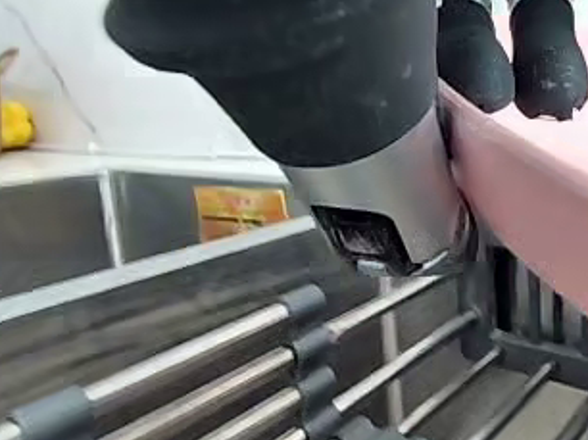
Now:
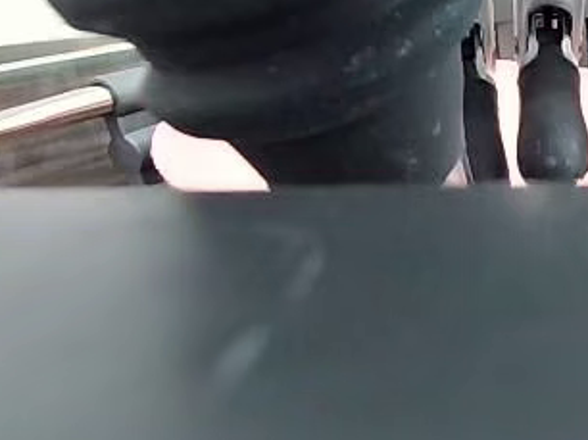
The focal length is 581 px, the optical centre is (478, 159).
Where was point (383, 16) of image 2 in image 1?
on the gripper
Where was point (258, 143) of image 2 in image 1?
on the gripper
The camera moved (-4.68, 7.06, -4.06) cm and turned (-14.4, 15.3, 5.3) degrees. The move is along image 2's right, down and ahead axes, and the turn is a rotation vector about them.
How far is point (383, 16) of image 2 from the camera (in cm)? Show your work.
In image 1: it moves with the camera, so can't triangulate
Depth by eye ≈ 5.8 cm
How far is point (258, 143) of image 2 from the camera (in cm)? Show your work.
In image 1: it moves with the camera, so can't triangulate
Depth by eye ≈ 6.1 cm
